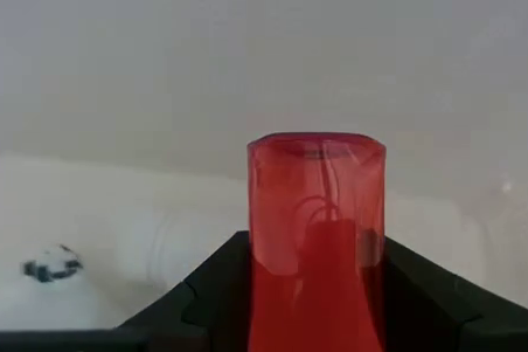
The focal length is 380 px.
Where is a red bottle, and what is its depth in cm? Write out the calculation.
Location: (315, 344)
Endpoints: (252, 258), (381, 258)
Apparent size = 381 - 252 = 129 px
True size ~ 3.0 cm
Depth = focal length * true size / apparent size = 380 * 3.0 / 129 = 8.8 cm
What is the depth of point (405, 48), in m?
0.25
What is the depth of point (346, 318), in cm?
8.5
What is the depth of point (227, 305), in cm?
6.9
